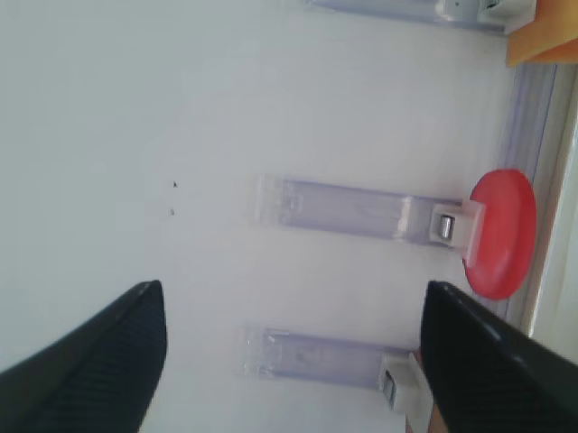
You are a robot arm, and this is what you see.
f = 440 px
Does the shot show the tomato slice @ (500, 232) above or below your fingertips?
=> In the shot, the tomato slice @ (500, 232) is above the fingertips.
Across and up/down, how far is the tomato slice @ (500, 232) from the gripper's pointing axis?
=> The sideways and vertical offset from the gripper's axis to the tomato slice @ (500, 232) is 12.2 cm right and 4.3 cm down.
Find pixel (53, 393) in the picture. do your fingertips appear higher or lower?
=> The fingertips are higher in the picture.
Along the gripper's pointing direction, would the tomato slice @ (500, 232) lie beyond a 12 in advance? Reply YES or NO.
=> NO.
